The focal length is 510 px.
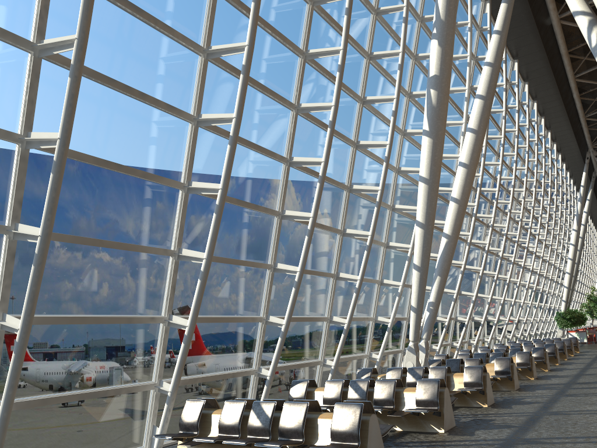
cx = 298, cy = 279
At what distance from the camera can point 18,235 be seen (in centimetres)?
624

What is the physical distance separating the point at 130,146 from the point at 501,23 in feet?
44.9

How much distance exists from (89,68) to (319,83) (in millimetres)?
5827

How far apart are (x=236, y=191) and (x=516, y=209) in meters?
23.9

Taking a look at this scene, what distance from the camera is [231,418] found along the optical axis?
7435mm

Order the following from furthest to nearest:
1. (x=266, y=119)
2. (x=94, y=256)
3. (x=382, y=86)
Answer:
1. (x=382, y=86)
2. (x=266, y=119)
3. (x=94, y=256)

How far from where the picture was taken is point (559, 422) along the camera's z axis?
8.95 metres

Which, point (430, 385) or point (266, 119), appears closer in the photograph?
point (430, 385)

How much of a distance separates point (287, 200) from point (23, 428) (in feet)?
21.4

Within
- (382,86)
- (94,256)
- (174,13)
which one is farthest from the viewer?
(382,86)

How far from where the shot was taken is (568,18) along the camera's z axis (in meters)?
25.7

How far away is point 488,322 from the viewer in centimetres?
2752

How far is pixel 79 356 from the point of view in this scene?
7.39 m

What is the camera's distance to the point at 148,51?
25.0 ft

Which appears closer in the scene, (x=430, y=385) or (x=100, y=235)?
(x=100, y=235)

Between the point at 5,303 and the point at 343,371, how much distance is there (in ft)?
31.4

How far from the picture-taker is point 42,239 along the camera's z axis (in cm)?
587

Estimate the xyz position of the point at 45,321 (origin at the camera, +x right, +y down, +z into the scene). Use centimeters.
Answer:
(-335, 55, 681)

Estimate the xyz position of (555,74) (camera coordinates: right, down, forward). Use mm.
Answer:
(12949, -10354, 25916)

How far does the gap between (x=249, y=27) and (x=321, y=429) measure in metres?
6.05

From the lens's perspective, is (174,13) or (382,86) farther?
(382,86)

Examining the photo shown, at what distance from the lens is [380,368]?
16.4m

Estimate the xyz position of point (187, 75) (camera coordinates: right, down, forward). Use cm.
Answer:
(-179, -330, 830)
